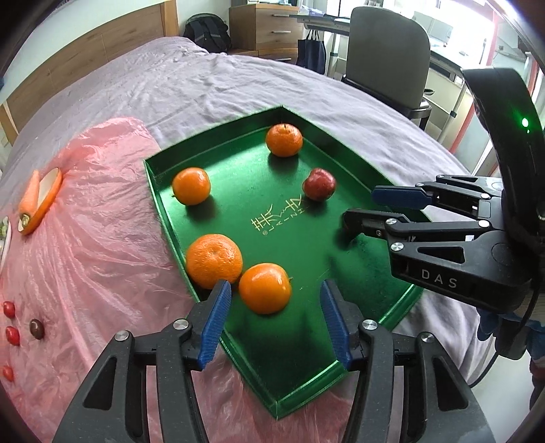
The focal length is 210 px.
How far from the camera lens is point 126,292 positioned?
0.504 feet

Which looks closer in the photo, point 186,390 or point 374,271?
point 186,390

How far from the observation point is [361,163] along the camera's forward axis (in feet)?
0.717

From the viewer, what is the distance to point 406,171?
0.240m

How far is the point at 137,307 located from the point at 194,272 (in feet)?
0.241

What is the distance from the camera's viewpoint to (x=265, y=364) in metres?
0.135

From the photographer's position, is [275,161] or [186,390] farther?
[275,161]

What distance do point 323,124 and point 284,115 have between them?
2.40 inches

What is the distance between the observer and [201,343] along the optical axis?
6.7 centimetres

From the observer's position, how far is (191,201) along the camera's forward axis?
199mm

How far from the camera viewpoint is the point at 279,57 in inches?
49.62

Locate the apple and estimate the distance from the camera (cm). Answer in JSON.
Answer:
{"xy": [319, 184], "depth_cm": 19.8}

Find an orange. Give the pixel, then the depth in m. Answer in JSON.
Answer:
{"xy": [265, 288], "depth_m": 0.140}

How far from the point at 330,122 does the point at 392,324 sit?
0.294 meters

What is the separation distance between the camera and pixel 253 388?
105mm

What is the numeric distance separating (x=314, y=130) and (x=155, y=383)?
1.084ft

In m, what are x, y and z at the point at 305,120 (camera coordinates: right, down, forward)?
(0.044, -0.151, 0.260)

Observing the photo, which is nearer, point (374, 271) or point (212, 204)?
point (374, 271)

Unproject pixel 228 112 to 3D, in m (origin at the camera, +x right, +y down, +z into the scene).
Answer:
(-0.080, -0.206, 0.321)
